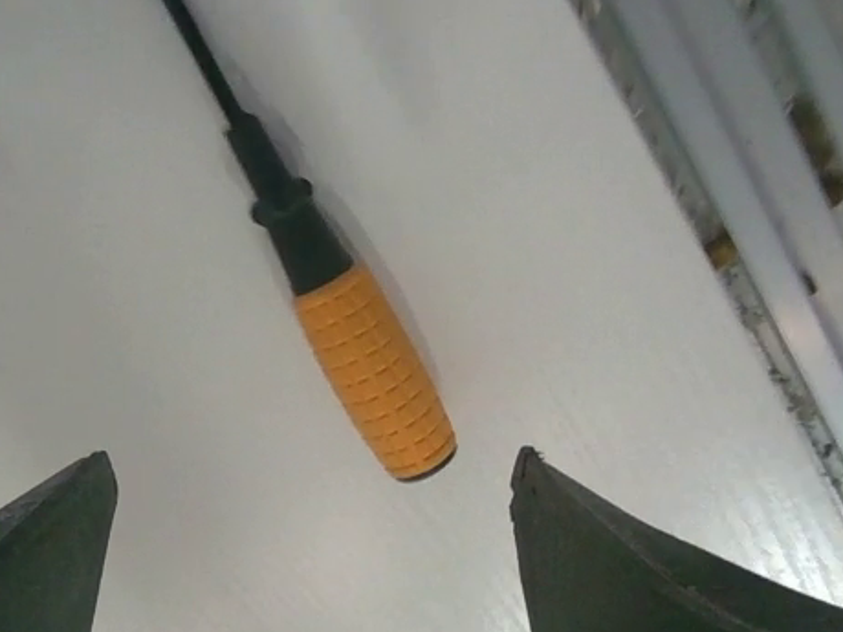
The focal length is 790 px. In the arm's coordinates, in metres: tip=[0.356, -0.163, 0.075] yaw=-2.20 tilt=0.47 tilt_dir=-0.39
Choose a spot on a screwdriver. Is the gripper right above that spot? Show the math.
Screwdriver: at (369, 361)
Where the gripper would land: (335, 367)
Error right in the image ≈ 0.008 m
Error up in the image ≈ 0.002 m
Image right, in the arm's axes = (cos(yaw), sin(yaw)) = (cos(-2.20), sin(-2.20)) = (-0.589, -0.808)
Image up, in the arm's axes = (-sin(yaw), cos(yaw)) = (0.808, -0.589)
Move = error right × image right + error up × image up = 0.008 × (-0.589, -0.808) + 0.002 × (0.808, -0.589) = (-0.003, -0.008) m
Target = tip + move = (0.356, -0.163) + (-0.003, -0.008) = (0.353, -0.171) m
Length of the move = √((-0.003)² + (-0.008)²) = 0.009 m
Lined up (within 0.02 m)? 0.009 < 0.02, so yes
